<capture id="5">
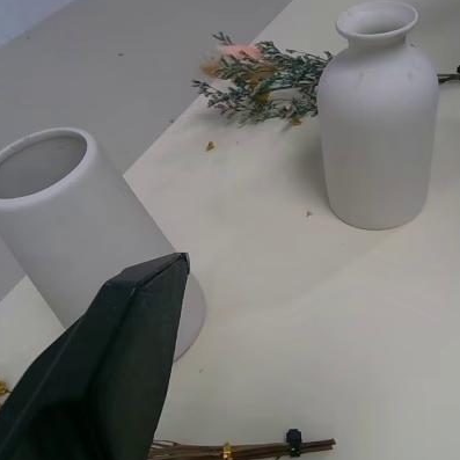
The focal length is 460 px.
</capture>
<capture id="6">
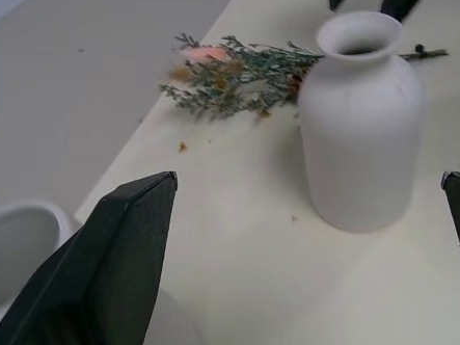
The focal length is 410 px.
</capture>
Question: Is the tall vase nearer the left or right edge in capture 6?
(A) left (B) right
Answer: (B) right

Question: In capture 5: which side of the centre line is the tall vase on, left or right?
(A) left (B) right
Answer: (B) right

